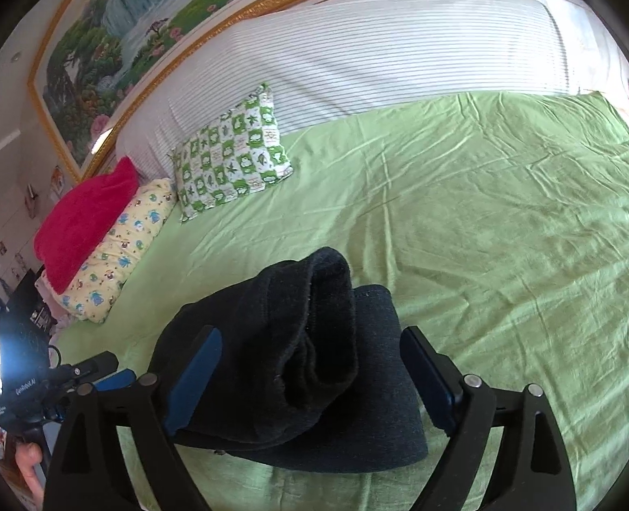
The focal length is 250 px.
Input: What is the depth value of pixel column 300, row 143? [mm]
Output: Maybe 512 mm.
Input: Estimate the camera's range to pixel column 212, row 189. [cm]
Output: The depth is 54.7 cm.
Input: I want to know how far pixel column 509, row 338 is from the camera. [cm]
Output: Around 12.7 cm.
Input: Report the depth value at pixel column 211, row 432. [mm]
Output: 112 mm, roughly.
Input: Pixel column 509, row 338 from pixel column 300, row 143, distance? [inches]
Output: About 20.4 in, straight-line.
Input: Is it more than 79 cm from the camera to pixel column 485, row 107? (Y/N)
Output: N
